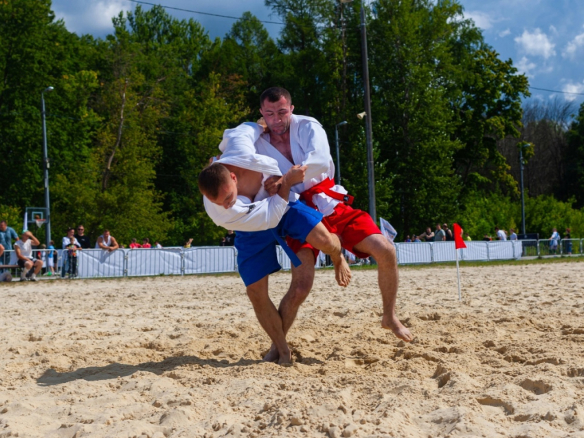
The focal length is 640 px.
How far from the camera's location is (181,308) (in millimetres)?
9148

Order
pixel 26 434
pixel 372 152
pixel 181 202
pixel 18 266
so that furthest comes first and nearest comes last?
pixel 181 202 > pixel 372 152 > pixel 18 266 > pixel 26 434

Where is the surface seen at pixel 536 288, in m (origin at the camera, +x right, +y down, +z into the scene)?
(3.88, 1.10, 10.11)

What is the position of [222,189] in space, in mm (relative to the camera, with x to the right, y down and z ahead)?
(-459, -196, 4227)

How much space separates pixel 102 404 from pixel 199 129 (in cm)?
3718

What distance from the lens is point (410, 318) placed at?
6.74 meters

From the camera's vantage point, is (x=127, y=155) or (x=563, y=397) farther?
(x=127, y=155)

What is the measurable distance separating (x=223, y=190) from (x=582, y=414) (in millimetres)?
2468

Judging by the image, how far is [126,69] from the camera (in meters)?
37.4

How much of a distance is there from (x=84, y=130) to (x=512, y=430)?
35927mm

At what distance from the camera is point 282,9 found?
1571 inches

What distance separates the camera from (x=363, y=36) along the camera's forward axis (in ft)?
72.2

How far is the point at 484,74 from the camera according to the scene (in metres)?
42.3

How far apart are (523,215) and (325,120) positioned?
13580 mm

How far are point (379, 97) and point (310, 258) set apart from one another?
118 feet

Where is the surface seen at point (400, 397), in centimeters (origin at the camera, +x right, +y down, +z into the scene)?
(60, 99, 351)

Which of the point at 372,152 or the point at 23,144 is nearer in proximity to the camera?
the point at 372,152

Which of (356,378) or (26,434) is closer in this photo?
(26,434)

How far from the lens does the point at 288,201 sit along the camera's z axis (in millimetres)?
4656

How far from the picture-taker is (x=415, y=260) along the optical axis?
24.0 m

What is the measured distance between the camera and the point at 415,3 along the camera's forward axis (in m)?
41.2

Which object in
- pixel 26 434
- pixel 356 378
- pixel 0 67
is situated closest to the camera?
pixel 26 434

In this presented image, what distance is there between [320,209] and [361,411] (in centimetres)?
185
